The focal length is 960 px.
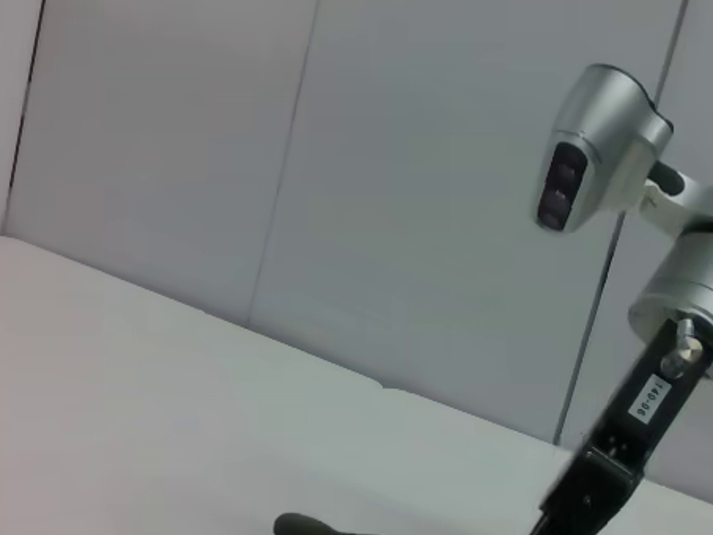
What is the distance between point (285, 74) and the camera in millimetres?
1057

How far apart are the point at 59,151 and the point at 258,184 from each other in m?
0.29

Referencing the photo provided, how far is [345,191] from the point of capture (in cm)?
102.5

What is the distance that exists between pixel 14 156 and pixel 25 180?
0.106ft

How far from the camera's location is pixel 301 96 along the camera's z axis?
1048 mm

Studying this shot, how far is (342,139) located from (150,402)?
1.274 feet

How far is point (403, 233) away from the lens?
99.2cm

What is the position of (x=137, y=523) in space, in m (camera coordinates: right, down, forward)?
(-0.123, 0.144, 0.541)

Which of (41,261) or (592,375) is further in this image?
(41,261)

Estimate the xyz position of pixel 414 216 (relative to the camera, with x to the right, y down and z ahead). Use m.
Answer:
(0.060, -0.053, 0.985)

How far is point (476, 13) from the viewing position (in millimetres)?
949

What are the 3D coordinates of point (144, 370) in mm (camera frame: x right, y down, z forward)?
(-184, 90, 837)

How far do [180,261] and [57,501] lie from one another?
0.60 metres

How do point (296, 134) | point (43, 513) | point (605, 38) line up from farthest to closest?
point (296, 134)
point (605, 38)
point (43, 513)

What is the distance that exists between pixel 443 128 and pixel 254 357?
300mm

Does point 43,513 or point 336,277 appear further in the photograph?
point 336,277

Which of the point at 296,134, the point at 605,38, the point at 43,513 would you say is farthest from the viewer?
the point at 296,134

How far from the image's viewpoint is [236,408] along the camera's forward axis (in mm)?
793

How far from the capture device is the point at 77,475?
58.7 cm

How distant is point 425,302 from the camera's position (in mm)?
981

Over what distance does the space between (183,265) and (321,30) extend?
314 mm

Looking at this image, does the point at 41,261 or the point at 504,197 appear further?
the point at 41,261

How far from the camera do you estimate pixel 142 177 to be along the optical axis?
45.51 inches
